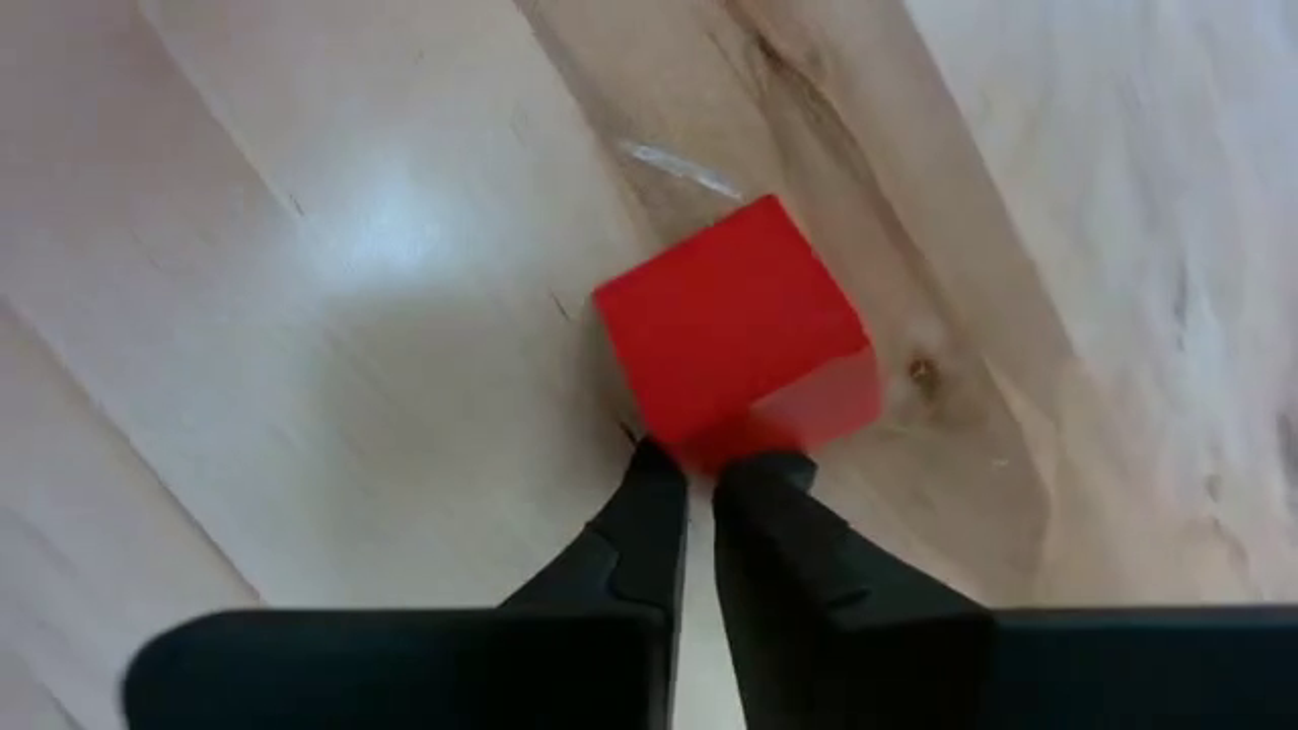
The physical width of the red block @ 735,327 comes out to 3.1 cm.
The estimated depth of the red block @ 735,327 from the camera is 8.9 cm.
